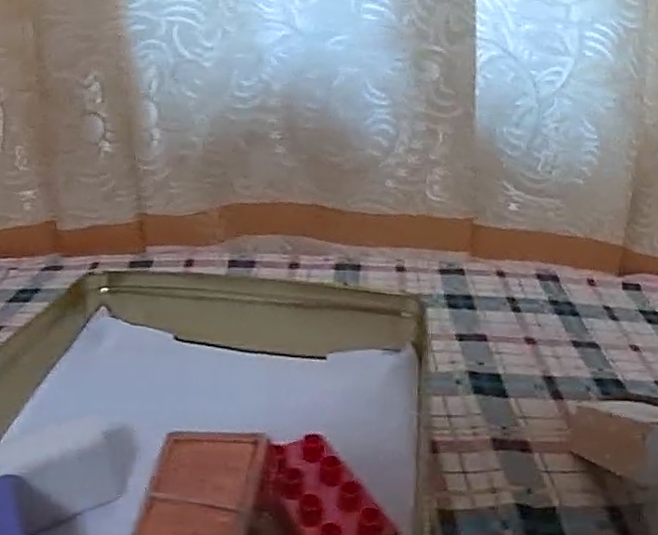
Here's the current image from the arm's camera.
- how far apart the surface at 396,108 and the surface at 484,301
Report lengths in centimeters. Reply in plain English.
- I'd say 16.4 cm.
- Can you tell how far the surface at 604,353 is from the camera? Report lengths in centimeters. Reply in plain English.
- I'd estimate 35.2 cm.
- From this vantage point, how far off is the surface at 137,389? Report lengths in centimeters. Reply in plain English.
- The camera is 27.9 cm from the surface at 137,389.
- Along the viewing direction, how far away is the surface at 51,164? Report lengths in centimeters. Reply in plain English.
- I'd estimate 45.3 cm.
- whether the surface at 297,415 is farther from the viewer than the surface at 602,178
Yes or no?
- No.
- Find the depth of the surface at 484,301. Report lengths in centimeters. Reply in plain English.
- Roughly 41.2 cm.
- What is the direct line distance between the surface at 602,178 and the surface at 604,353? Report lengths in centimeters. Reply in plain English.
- Best guess: 17.2 cm.
